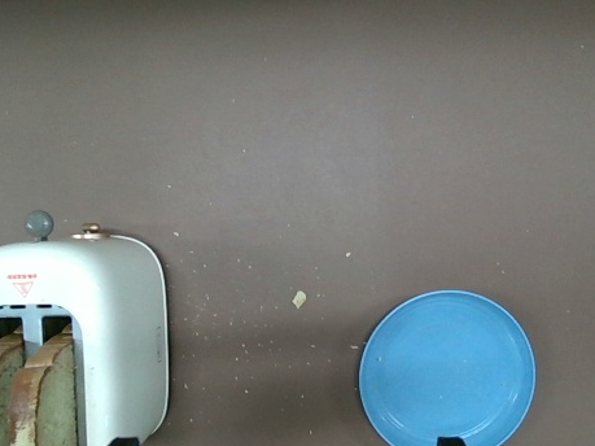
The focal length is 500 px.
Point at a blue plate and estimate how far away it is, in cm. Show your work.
Position in the image: (449, 370)
Endpoints: (359, 385), (534, 365)
Size in pixels = sqrt((534 - 359)^2 + (385 - 365)^2) = 176 px
Physical size: about 19.8 cm
Distance from the camera = focal length * physical size / size in pixels = 500 * 19.8 / 176 = 56.2 cm
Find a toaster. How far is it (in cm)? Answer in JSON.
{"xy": [93, 281], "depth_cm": 41.7}
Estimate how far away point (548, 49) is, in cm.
56.2
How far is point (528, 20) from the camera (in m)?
0.560
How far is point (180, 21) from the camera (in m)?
0.555
